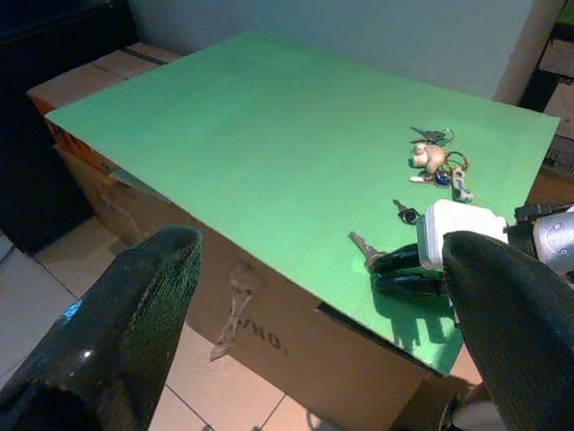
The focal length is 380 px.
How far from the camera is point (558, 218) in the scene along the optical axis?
0.857 ft

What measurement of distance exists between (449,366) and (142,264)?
302 mm

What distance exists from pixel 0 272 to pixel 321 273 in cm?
95.1

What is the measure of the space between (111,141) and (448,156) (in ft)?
1.42

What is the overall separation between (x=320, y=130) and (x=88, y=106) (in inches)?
13.35

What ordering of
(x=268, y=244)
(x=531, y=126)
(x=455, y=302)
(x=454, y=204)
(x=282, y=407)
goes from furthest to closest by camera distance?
(x=282, y=407) > (x=531, y=126) > (x=268, y=244) > (x=454, y=204) > (x=455, y=302)

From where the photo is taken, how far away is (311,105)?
1.863ft

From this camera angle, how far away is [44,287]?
3.013ft

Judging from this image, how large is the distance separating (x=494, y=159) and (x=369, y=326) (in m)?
0.30

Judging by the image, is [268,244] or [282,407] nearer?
[268,244]

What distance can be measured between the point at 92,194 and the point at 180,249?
3.132 ft

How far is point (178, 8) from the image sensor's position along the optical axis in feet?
2.77

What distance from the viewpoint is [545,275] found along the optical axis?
0.231 feet

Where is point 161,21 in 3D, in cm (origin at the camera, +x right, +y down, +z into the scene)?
(-30.0, -46.1, 89.8)

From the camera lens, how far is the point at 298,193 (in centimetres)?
43.5

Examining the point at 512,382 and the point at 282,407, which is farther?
the point at 282,407

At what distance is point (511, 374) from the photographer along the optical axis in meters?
0.07

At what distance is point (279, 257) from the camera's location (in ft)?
1.23

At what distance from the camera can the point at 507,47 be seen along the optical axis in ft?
1.76

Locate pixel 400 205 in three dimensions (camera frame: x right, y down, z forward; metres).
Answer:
(0.128, -0.010, 0.423)

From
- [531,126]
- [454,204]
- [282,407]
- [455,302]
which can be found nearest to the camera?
[455,302]

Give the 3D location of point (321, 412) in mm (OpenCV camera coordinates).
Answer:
(69, 391, 745)
